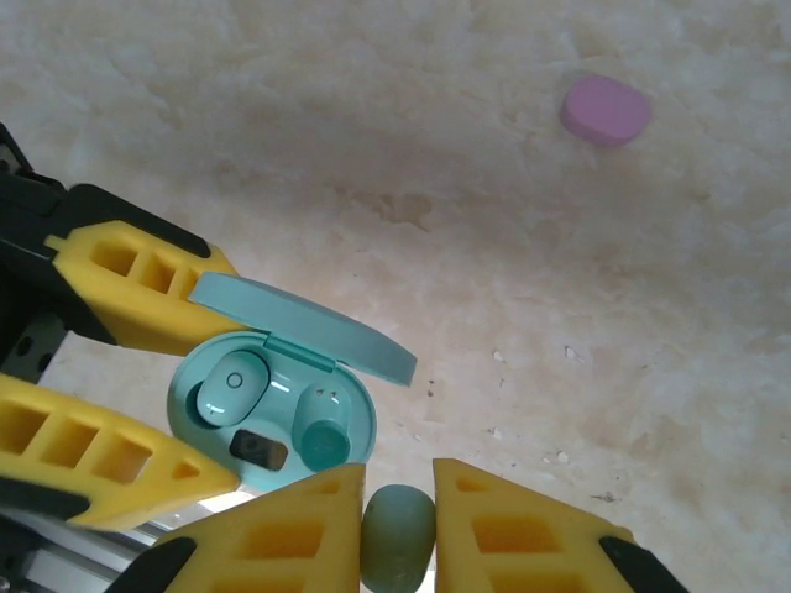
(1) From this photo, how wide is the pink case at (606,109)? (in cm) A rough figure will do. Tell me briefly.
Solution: The width across the pink case at (606,109) works out to 6cm.
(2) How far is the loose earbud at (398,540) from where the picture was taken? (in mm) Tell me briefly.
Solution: The depth of the loose earbud at (398,540) is 82mm.
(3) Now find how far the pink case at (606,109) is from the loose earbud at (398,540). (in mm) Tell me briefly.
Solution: The loose earbud at (398,540) and the pink case at (606,109) are 355mm apart.
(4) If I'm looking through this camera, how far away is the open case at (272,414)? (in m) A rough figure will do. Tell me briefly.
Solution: From the viewpoint of this photo, the open case at (272,414) is 0.13m away.
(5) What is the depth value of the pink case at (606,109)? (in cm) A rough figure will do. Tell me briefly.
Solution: The depth of the pink case at (606,109) is 35cm.
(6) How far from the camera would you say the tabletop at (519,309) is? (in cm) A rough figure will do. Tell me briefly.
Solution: From the viewpoint of this photo, the tabletop at (519,309) is 35cm away.
